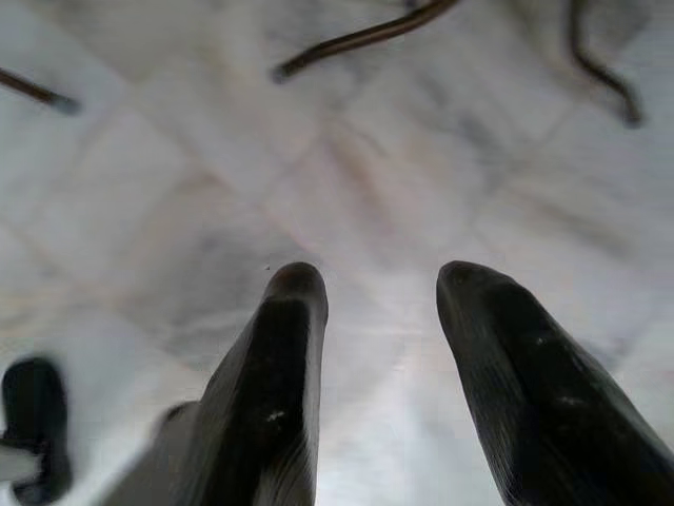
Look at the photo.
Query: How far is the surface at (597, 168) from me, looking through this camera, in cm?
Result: 82.4 cm
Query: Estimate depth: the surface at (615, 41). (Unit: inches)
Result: 33.9 in
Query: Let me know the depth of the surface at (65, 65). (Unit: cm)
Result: 78.8 cm
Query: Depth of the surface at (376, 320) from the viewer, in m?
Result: 0.657 m
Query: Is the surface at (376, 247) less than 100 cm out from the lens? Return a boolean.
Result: true
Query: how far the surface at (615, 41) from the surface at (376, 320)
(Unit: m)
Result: 0.775 m
